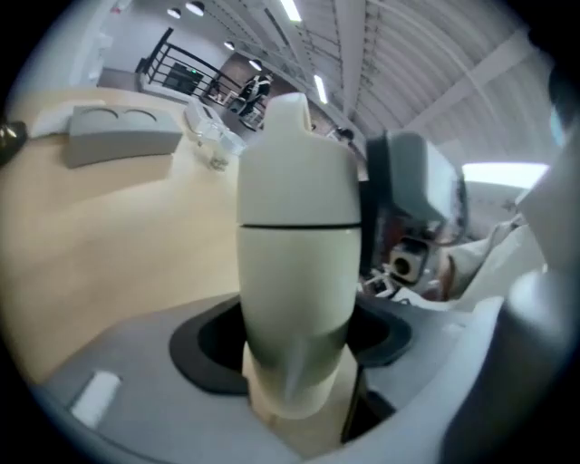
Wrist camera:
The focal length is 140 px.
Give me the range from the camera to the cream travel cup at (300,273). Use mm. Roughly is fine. about 61 millimeters
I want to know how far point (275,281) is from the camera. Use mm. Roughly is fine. about 64 millimeters
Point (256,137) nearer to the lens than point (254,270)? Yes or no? no
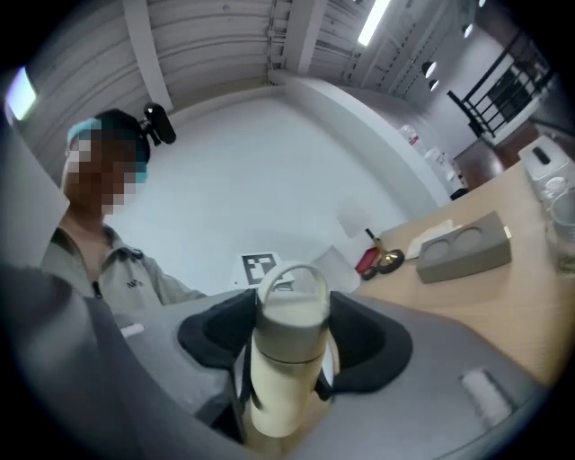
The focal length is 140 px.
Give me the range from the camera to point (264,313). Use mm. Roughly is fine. about 81 millimeters
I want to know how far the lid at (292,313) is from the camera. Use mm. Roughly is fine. about 82 millimeters
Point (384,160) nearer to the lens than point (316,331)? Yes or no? no
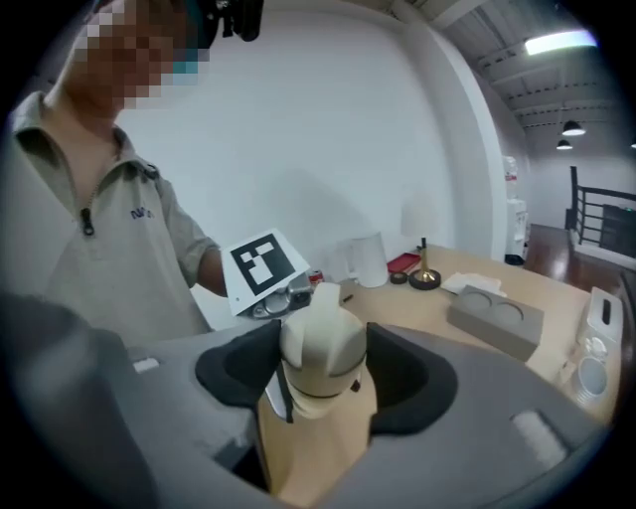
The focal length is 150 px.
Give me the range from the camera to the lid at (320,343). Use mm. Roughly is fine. about 70 millimeters
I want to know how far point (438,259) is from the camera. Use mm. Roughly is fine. about 622 millimeters
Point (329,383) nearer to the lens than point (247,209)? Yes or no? yes
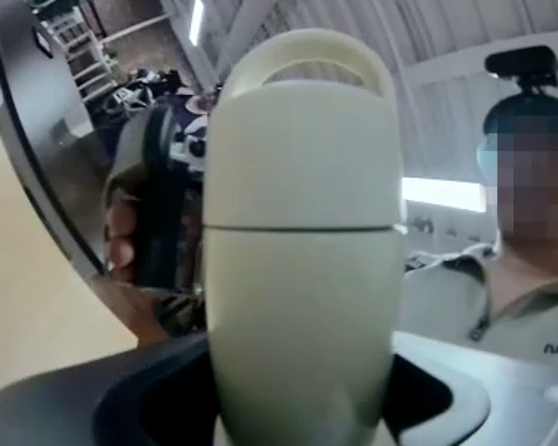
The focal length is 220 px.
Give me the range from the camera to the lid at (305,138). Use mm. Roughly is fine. about 51 millimeters
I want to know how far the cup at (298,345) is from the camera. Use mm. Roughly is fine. about 54 millimeters
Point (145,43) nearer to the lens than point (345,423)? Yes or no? no
